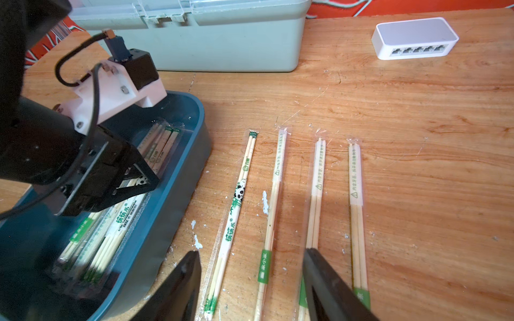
(1) Give the horizontal offset in the image from the fingertips to the small white network switch at (422, 38). Report lengths in mm.
Solution: right 273 millimetres
(2) Fingertips to the shallow dark blue plastic tray at (38, 224): how far (mm)?
Solution: approximately 270 millimetres
(3) Work out whether, in its camera frame, the gripper shifts up or down to point straight at the small white network switch at (422, 38).
Solution: up
(4) fingertips to the small white network switch at (422, 38), forward component along the gripper's pointing direction only (mm)?
Solution: approximately 278 millimetres
